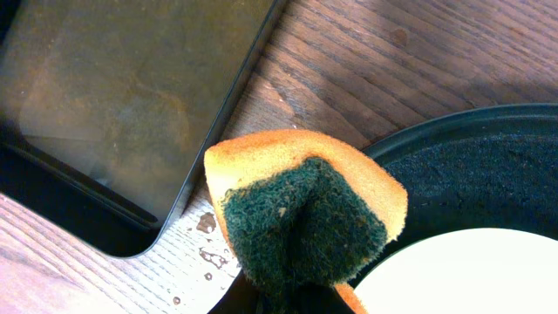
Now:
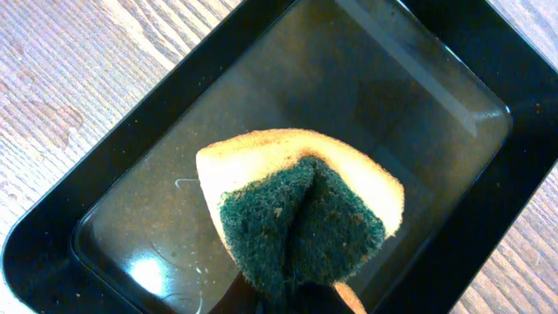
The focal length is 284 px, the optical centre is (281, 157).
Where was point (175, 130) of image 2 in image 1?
[24, 17]
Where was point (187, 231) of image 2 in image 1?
[56, 96]
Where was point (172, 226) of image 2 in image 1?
[43, 95]
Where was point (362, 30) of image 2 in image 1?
out of view
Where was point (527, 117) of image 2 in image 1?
out of view
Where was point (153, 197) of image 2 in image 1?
[23, 76]
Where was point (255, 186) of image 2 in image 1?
moved
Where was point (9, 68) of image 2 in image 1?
out of view
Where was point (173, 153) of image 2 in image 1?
[27, 37]
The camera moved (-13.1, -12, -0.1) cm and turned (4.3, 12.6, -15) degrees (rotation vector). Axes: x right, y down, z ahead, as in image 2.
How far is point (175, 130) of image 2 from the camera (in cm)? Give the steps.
Same point in image 1: (24, 17)
Lens distortion: small
With the camera's turn undone = (24, 17) rotated by (-4.3, -12.6, 15) degrees = (-43, -70)
Parallax in x = -43 - 175 = -218 px
Pixels from centre = -43 - 281 = -324 px
Depth = (focal length × move right - pixels from centre × move ahead) / parallax = (284 × (-13.1) - (-324) × (-0.1)) / (-218) = (-3720.4 - 32.4) / (-218) = -3752.8 / (-218) = 17.2 cm
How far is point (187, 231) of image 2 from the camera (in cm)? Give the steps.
Same point in image 1: (56, 96)
Lens distortion: small
With the camera's turn undone = (56, 96) rotated by (-4.3, -12.6, 15) degrees = (-32, 30)
Parallax in x = -32 - 187 = -219 px
Pixels from centre = -32 - 281 = -313 px
Depth = (focal length × move right - pixels from centre × move ahead) / parallax = (284 × (-13.1) - (-313) × (-0.1)) / (-219) = (-3720.4 - 31.3) / (-219) = -3751.7 / (-219) = 17.1 cm
